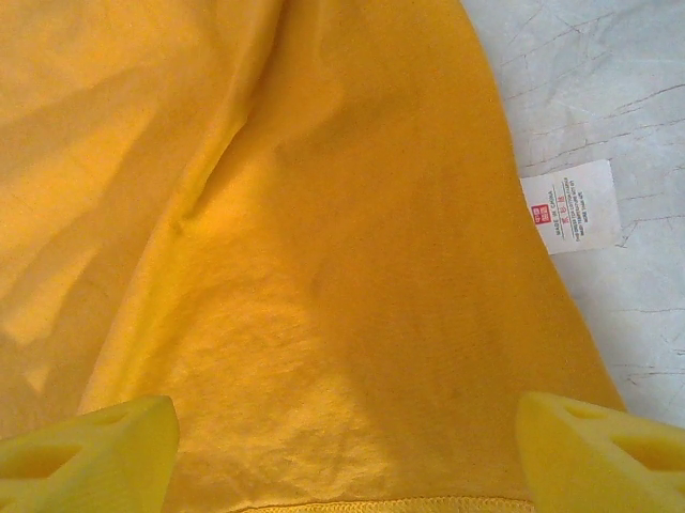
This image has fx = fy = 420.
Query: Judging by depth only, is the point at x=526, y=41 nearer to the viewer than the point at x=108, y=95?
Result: Yes.
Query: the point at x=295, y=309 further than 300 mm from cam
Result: No.
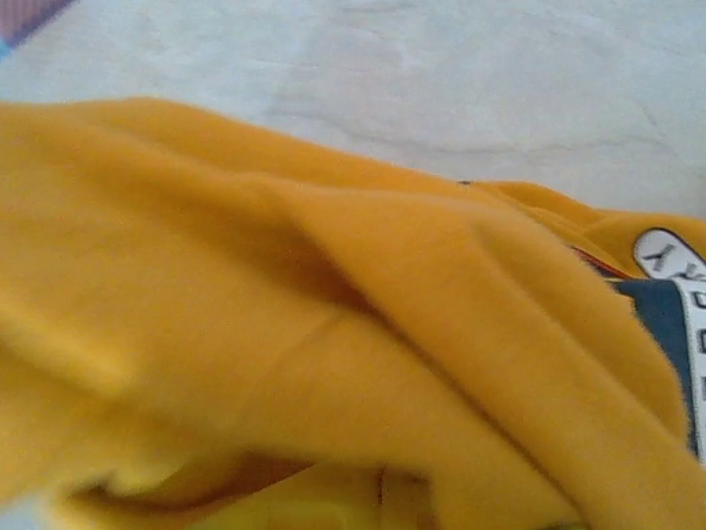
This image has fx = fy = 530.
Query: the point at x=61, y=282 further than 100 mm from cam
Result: No.
